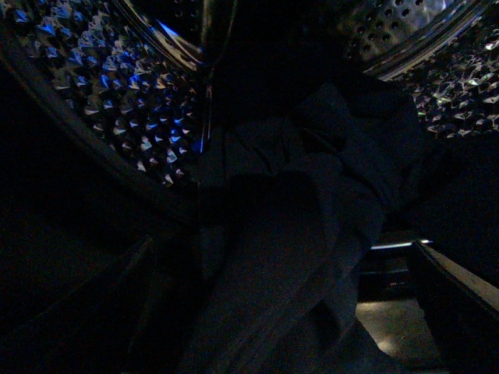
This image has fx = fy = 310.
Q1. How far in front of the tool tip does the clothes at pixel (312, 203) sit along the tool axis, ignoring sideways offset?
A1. 5.5 centimetres

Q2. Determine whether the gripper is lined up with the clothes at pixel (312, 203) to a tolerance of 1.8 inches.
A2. yes

